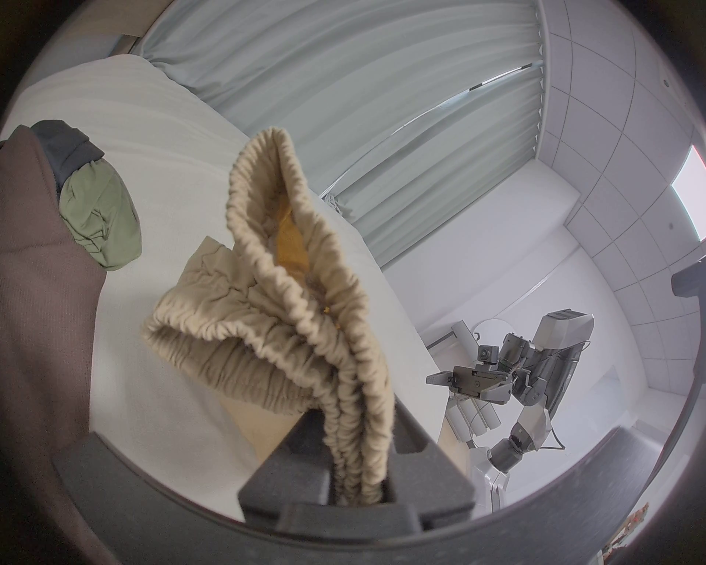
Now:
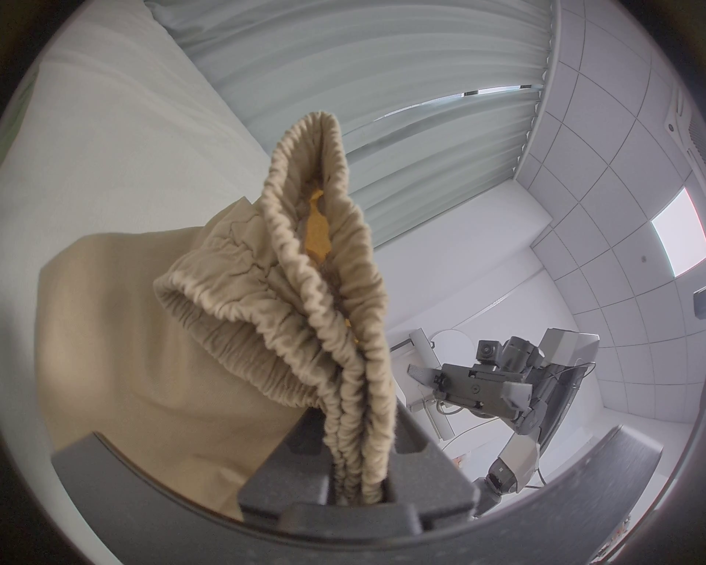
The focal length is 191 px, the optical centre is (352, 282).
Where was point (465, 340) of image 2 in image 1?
[507, 327]
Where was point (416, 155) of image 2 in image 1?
[435, 157]
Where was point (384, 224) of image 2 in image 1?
[414, 225]
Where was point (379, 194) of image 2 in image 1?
[406, 198]
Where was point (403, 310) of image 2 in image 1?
[443, 304]
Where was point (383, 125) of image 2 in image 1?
[400, 137]
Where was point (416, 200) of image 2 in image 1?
[443, 197]
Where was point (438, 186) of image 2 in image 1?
[461, 181]
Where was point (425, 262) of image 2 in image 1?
[460, 255]
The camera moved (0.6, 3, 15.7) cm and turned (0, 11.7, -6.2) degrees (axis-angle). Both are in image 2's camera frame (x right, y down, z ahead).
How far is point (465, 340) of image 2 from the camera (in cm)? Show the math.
Same point in image 1: (507, 327)
Lens distortion: too large to triangulate
Estimated depth ≈ 228.8 cm
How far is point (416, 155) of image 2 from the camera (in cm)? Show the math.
Same point in image 1: (435, 157)
Lens distortion: too large to triangulate
Estimated depth ≈ 123.9 cm
